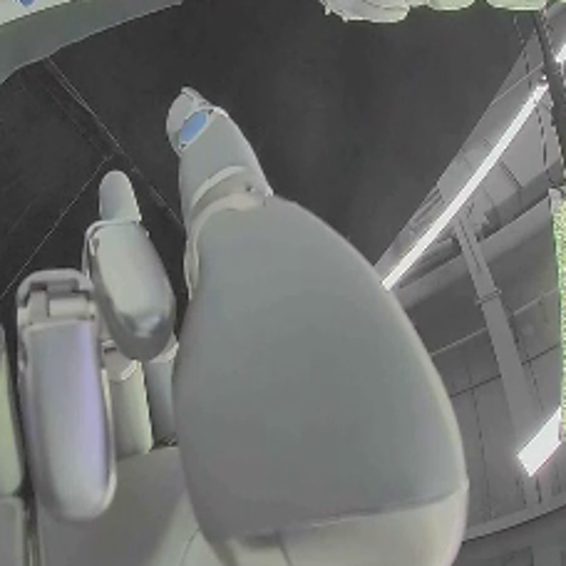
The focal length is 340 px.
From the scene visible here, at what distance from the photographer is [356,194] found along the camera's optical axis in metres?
1.299

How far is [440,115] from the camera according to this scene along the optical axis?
125.6cm

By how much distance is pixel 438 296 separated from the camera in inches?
120.30

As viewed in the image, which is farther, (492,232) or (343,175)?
(492,232)

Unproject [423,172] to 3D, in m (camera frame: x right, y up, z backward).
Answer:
(0.602, 0.356, -1.342)

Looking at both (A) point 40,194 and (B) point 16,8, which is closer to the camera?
(B) point 16,8

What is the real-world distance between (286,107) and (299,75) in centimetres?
9.8

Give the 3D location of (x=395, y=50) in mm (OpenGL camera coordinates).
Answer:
(442, 660, -1092)

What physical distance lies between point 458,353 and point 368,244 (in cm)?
197.6

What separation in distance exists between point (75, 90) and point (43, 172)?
18.7 centimetres

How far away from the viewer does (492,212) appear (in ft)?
10.298

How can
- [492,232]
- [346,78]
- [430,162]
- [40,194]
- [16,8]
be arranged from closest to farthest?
1. [16,8]
2. [40,194]
3. [346,78]
4. [430,162]
5. [492,232]

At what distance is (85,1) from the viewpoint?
28.3 centimetres

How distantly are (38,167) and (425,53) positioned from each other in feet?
4.367

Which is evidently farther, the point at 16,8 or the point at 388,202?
the point at 388,202

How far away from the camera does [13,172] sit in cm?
55.5

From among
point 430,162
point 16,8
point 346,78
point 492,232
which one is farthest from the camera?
point 492,232

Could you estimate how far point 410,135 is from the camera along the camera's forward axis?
1256mm

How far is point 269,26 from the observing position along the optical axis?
92.8 cm

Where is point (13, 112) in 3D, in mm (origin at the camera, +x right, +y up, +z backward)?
(-580, 297, -530)

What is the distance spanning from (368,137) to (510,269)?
2298 mm

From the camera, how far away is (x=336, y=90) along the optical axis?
3.595 feet

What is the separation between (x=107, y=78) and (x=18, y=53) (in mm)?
572
